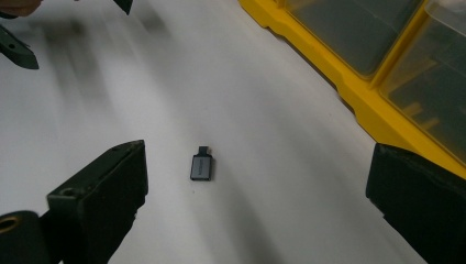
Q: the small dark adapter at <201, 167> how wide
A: The small dark adapter at <201, 167>: about 0.5 inches.
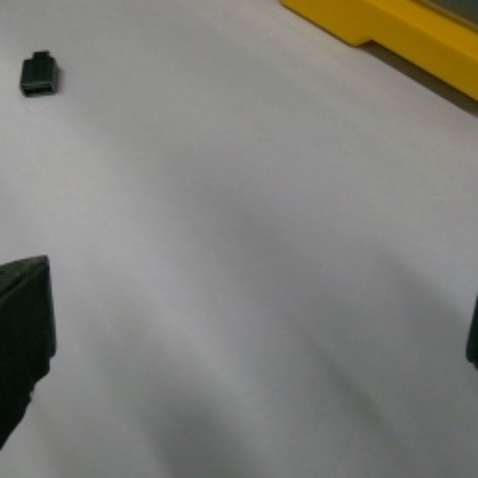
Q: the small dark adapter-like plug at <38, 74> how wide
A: The small dark adapter-like plug at <38, 74>: about 0.6 inches.
